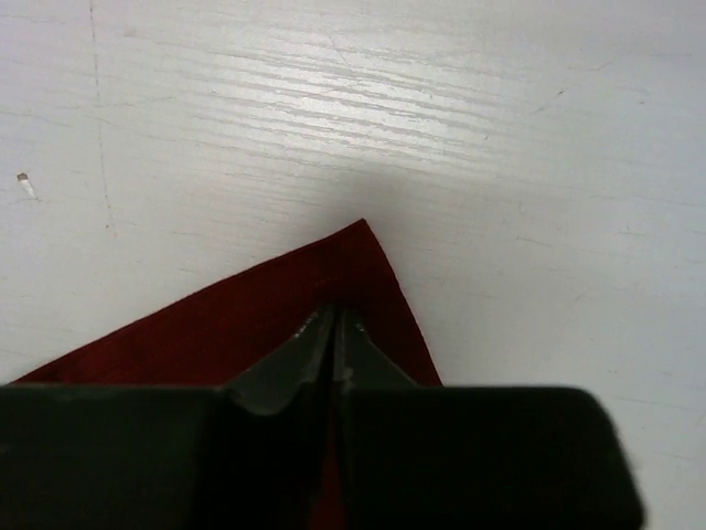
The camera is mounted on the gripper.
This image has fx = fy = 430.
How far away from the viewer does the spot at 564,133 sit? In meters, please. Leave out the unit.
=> 0.140
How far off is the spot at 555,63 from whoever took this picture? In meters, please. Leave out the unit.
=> 0.136
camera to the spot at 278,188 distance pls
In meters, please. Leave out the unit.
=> 0.147
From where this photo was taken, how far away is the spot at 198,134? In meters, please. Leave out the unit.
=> 0.144
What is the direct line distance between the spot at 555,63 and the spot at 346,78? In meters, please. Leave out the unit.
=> 0.066
